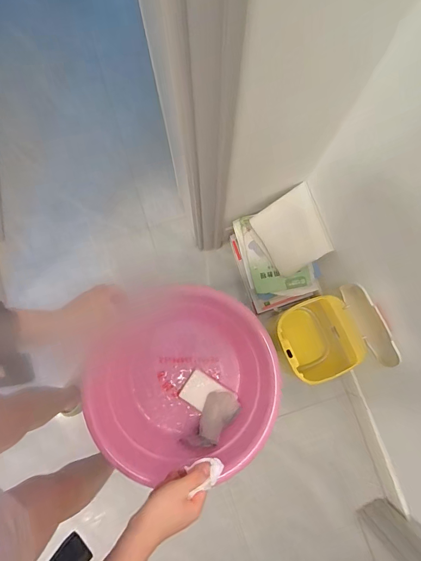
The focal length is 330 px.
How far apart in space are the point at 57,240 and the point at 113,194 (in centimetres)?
28.1

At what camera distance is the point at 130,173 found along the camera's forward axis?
4.176 feet

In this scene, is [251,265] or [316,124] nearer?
[316,124]

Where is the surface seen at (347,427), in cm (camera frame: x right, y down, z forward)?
(48.0, 51.4, 113.9)

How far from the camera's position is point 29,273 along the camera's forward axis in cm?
124.1

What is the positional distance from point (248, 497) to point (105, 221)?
1.142 meters

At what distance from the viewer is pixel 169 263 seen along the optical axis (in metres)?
1.237

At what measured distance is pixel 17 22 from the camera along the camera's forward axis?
4.132 ft

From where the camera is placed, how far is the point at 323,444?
1.143 metres

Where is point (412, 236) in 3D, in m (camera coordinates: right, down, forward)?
(0.587, -0.129, 0.947)

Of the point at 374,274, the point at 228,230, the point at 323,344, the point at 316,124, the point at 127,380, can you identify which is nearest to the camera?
the point at 127,380

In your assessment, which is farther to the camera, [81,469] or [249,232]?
[249,232]

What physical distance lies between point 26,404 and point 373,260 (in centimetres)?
104.4

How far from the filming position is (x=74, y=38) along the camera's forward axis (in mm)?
1283

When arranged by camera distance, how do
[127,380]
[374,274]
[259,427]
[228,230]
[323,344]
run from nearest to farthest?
[259,427], [127,380], [323,344], [374,274], [228,230]

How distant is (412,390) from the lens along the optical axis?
1.060 metres

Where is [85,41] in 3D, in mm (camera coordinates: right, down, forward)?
(-485, -926, 1260)

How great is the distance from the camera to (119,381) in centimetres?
70.3

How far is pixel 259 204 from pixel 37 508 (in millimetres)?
943

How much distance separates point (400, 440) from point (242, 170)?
99.5 cm

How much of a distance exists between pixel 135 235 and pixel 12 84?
824mm

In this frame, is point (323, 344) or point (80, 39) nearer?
point (323, 344)

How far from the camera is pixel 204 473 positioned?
43.3 centimetres
